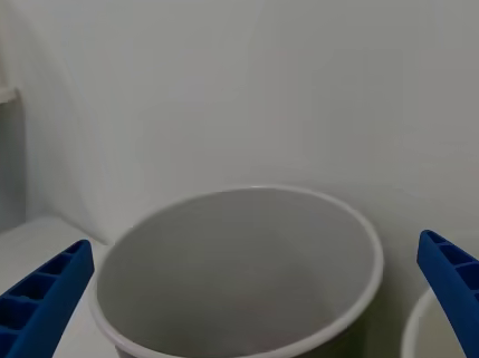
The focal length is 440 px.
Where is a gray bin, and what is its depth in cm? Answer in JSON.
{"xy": [241, 321], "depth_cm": 42.5}
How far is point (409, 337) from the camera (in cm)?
22.6
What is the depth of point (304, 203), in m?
0.389
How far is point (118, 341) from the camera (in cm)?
25.1
